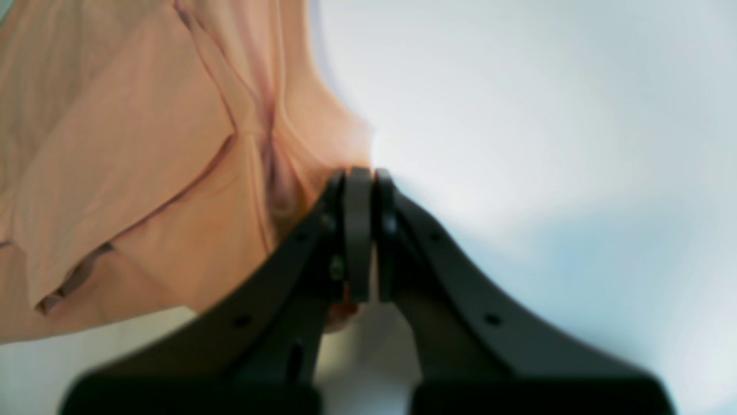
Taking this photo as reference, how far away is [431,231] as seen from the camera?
0.086 metres

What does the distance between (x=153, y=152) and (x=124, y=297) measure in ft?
0.231

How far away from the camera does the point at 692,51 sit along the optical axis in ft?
0.350

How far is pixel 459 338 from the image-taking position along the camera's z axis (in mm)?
61

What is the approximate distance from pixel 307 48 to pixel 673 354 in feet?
0.582

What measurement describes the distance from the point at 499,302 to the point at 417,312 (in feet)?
0.088

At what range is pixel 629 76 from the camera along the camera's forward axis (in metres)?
0.112

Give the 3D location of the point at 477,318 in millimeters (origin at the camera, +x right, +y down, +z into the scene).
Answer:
(20, 20, 59)

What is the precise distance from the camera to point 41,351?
6.92 inches

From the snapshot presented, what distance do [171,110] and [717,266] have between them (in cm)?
22.1

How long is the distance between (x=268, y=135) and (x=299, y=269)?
0.081 metres

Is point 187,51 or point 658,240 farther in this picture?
point 187,51

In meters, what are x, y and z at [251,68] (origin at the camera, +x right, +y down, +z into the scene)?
(-0.052, -0.062, 0.139)

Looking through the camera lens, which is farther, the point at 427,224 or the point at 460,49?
the point at 460,49

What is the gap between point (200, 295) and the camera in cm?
13.4

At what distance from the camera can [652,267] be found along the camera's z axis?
10.4 cm

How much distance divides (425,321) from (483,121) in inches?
3.29

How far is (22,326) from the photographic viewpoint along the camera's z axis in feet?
0.571

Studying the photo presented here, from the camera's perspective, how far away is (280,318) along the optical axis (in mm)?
61

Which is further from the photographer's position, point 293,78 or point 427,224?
point 293,78

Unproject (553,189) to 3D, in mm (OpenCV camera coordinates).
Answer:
(67, -7, 115)
